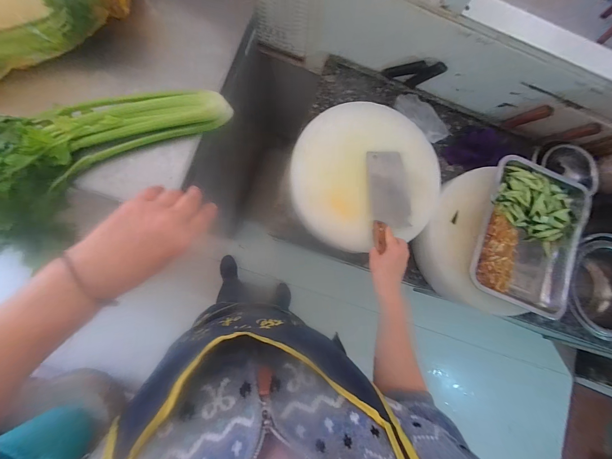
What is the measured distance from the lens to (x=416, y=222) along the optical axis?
24.49 inches

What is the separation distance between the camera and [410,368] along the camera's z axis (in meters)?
0.45

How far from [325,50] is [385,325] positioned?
2.428 feet

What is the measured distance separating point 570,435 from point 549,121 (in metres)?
2.13

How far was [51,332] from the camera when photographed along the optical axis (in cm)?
26.8

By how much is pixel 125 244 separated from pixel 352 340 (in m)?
1.25

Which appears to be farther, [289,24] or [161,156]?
[289,24]

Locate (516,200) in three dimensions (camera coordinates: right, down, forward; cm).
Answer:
(51.3, -7.2, 63.2)

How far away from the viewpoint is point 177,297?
1248 mm

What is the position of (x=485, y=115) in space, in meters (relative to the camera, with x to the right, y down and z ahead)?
(0.537, -0.340, 0.773)

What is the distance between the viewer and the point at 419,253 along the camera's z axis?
69.9 cm

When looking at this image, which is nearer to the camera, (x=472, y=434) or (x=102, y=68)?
(x=102, y=68)

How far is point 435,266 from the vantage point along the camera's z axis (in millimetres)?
651

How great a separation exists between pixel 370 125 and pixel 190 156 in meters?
0.43

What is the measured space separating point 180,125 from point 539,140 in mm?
943

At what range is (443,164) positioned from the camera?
771mm

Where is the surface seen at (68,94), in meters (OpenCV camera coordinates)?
(-0.567, -0.321, 0.618)

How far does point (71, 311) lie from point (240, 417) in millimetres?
221

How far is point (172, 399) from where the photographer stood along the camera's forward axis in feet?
0.67

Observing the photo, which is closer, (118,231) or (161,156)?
(118,231)

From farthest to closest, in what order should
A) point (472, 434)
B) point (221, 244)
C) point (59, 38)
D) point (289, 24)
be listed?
1. point (472, 434)
2. point (221, 244)
3. point (289, 24)
4. point (59, 38)

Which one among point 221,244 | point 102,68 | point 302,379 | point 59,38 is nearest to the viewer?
point 302,379

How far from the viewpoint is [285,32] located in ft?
2.37
